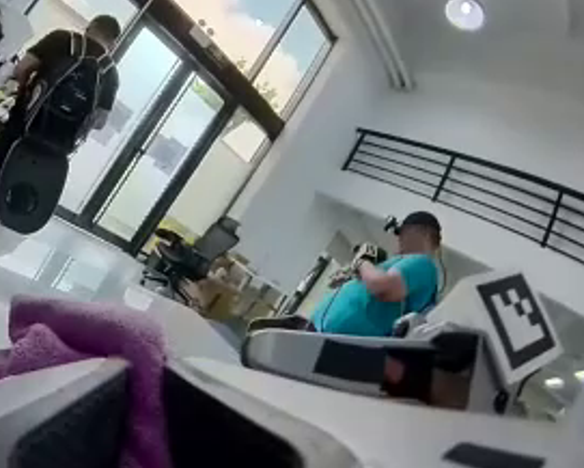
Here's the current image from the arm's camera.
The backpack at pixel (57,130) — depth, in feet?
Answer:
3.7 feet
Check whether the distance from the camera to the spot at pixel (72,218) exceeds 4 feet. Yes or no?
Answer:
yes
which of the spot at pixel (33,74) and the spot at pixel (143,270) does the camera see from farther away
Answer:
the spot at pixel (143,270)
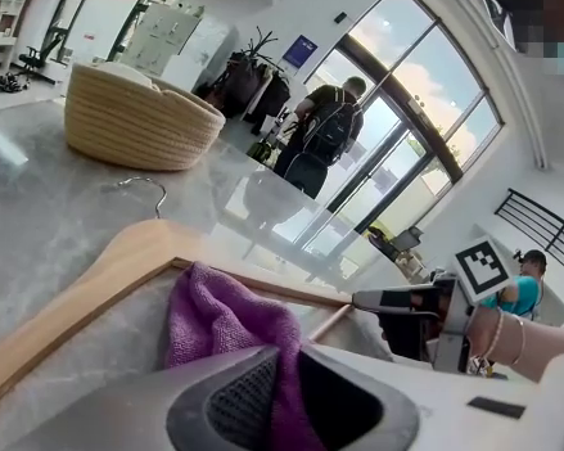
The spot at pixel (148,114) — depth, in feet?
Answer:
0.6 feet
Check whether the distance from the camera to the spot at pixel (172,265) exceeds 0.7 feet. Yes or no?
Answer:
no
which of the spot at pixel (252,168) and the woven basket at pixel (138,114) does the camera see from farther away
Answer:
the spot at pixel (252,168)
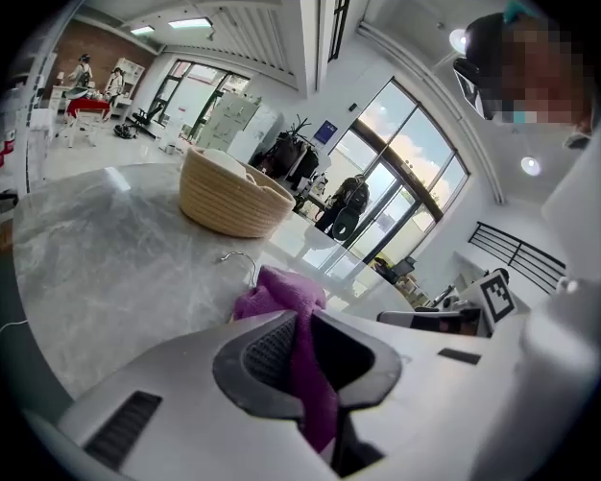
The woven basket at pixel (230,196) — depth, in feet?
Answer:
0.6 feet
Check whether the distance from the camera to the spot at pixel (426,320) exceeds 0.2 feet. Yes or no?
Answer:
yes
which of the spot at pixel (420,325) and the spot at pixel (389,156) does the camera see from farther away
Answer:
the spot at pixel (389,156)
